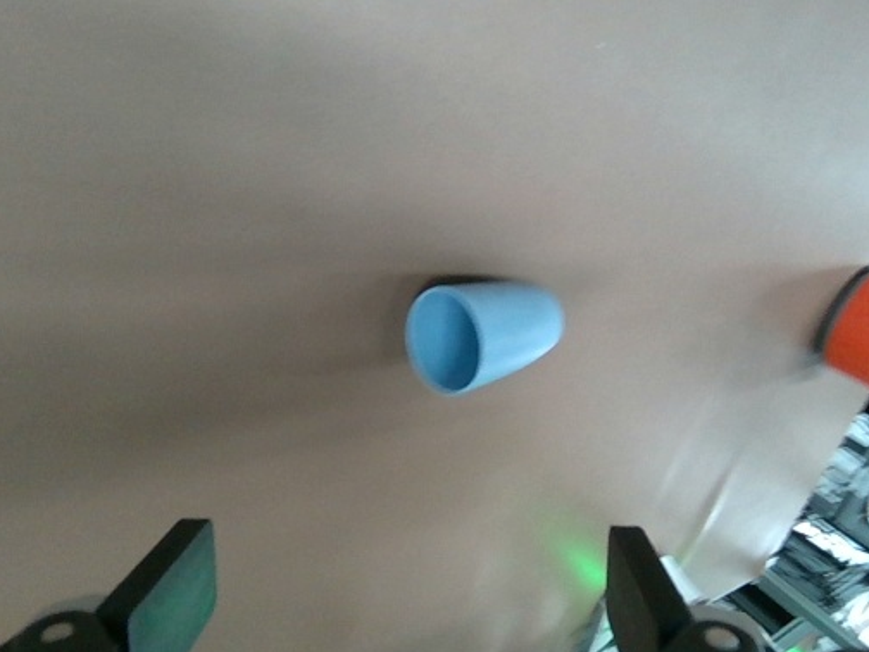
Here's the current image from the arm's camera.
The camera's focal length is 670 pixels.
What's the camera depth reading for the cup @ (461,354)? Tell me briefly. Answer: 50.6 centimeters or so.
What's the minimum gripper opening that fits around the cup @ (461,354)? Tell me briefly. Answer: Roughly 7.3 centimeters.
